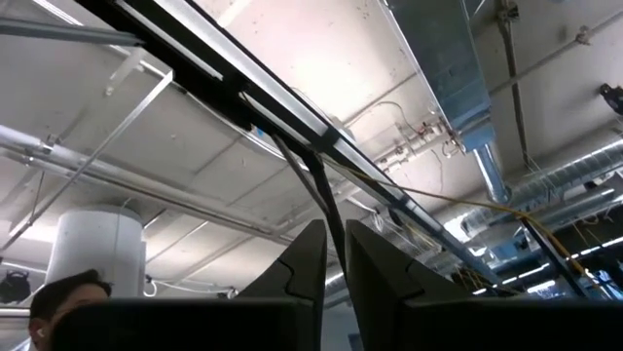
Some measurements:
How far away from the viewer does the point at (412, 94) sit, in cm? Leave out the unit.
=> 280.7
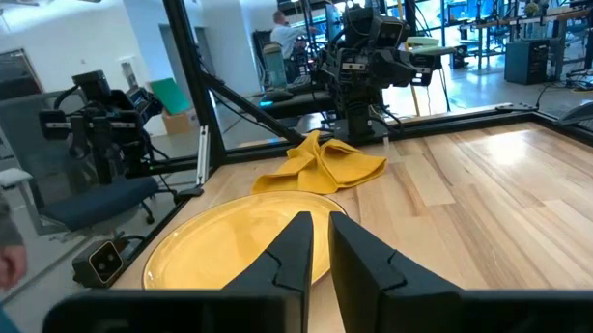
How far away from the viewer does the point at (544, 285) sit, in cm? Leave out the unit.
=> 28.3
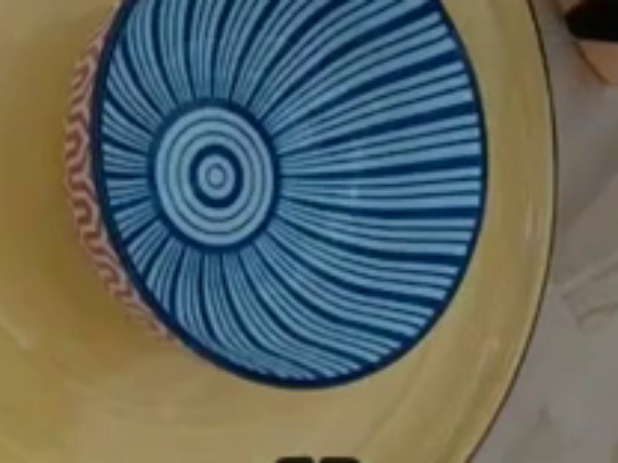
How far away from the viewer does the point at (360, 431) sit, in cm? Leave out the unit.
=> 32.2
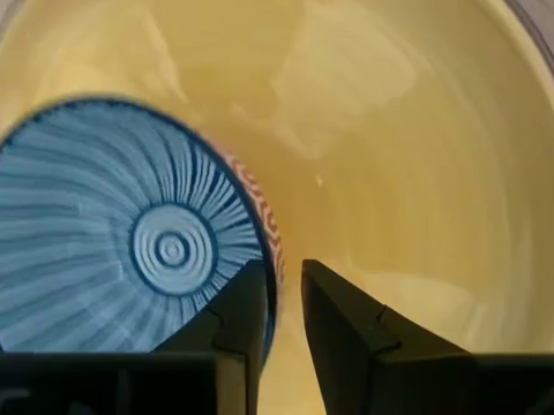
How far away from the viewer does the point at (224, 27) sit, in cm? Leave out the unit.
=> 15.6
